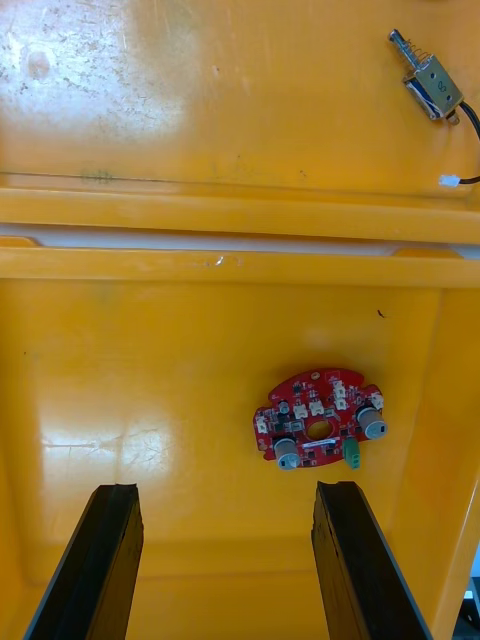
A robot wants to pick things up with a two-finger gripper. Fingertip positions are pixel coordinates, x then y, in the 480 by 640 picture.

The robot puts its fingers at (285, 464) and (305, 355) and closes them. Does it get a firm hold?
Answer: Yes

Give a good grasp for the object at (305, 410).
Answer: [[256, 470], [373, 446]]

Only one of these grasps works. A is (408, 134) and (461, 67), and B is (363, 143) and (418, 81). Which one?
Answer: A

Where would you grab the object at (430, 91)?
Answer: [[390, 99], [441, 49]]

